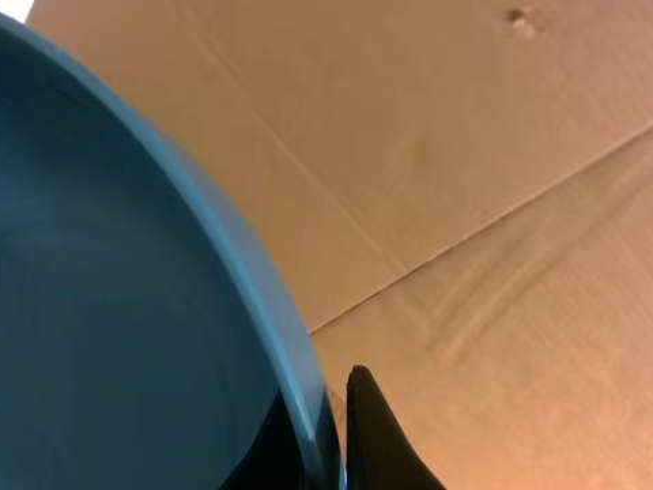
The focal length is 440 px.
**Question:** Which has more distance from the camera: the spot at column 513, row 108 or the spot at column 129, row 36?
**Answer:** The spot at column 129, row 36.

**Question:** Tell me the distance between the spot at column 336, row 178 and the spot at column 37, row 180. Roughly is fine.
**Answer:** 27 cm.

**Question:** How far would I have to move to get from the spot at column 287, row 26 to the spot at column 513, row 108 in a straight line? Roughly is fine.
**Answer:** 17 cm.

